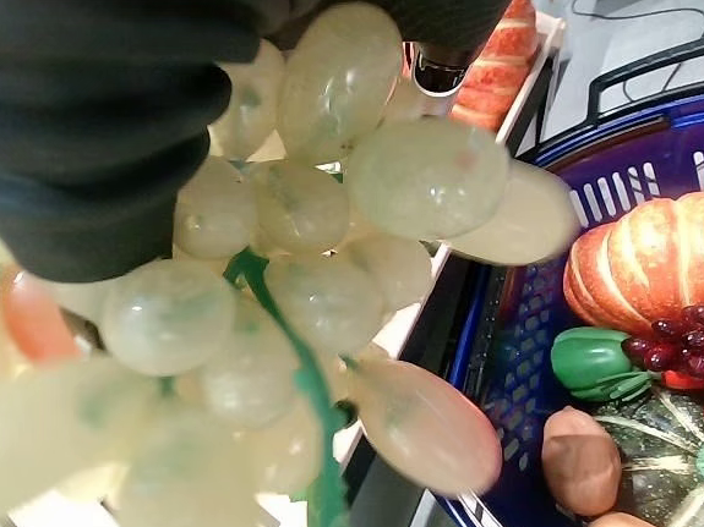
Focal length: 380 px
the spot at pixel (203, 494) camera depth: 0.068 m.
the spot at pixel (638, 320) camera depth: 0.394 m.
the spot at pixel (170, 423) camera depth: 0.069 m.
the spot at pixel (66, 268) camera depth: 0.057 m.
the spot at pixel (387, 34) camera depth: 0.073 m.
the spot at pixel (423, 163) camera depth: 0.075 m.
